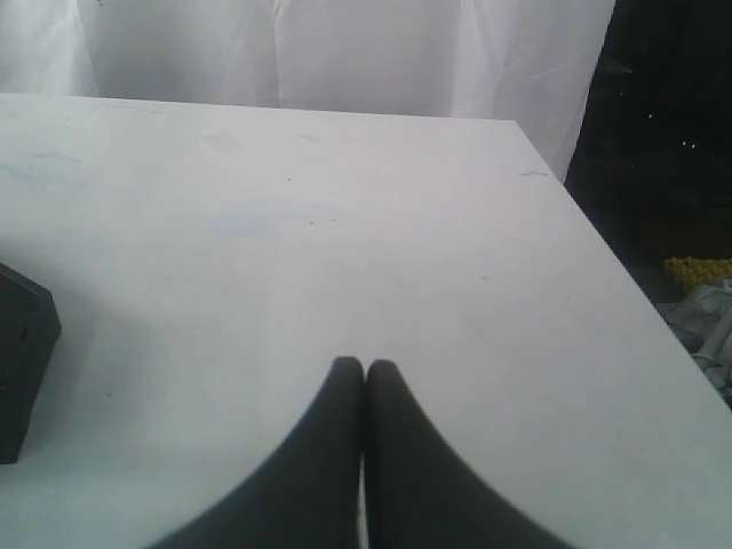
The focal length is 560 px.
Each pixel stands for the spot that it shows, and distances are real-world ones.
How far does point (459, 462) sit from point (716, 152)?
2.356 metres

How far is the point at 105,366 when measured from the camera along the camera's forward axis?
0.335m

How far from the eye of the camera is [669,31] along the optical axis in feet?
6.521

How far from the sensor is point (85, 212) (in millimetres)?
474

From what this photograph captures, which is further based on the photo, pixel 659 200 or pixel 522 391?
pixel 659 200

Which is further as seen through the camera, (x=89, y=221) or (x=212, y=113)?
(x=212, y=113)

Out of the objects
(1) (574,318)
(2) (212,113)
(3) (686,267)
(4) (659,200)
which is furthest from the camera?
(4) (659,200)

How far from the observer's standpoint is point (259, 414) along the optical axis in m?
0.309

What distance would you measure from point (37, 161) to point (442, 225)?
39.2cm

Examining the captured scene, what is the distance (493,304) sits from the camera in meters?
0.392

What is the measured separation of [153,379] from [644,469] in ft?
0.882

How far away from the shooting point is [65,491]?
269 mm

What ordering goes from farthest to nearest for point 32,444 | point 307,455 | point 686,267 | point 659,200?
point 659,200
point 686,267
point 32,444
point 307,455

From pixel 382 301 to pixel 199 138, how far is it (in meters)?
0.323

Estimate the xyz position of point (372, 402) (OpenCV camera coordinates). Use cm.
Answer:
(0.1, 2.7, 10.1)

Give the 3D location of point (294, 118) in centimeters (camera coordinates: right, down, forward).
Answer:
(-8.2, -15.5, 65.9)

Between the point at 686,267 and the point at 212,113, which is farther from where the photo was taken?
the point at 686,267

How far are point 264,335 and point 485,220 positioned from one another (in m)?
0.224

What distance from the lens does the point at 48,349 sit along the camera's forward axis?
1.098ft

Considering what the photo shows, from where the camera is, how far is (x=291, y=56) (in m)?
0.698

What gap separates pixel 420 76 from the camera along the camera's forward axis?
702mm

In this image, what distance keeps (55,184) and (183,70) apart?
0.266 m

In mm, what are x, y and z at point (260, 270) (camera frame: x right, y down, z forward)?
(-77, 15, 415)
